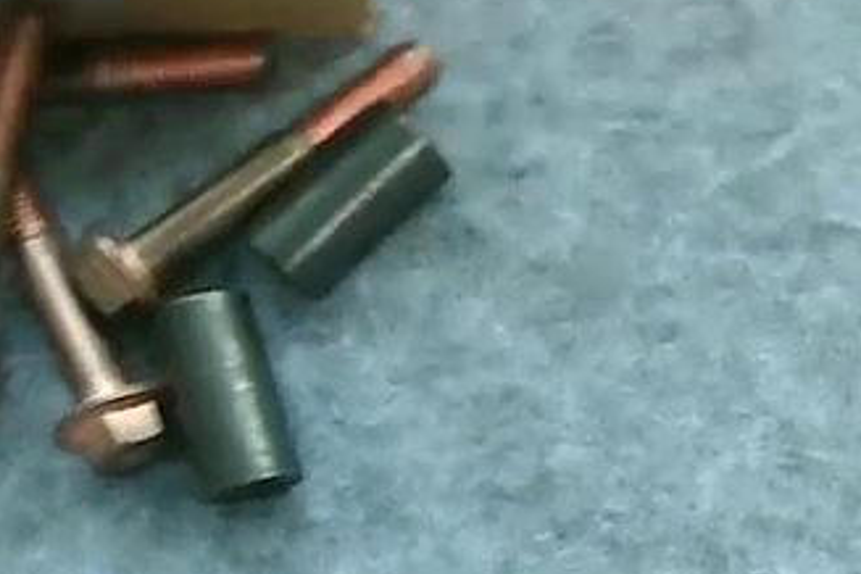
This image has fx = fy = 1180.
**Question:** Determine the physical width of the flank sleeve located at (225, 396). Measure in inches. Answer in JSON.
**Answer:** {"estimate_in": 0.7}

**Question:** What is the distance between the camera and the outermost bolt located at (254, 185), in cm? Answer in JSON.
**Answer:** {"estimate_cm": 20.9}

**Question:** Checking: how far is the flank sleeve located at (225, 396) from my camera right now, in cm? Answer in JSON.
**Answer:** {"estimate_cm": 19.9}

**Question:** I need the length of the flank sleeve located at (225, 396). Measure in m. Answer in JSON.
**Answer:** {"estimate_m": 0.036}

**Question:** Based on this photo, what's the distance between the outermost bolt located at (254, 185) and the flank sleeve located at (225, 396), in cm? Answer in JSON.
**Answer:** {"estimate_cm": 3.9}

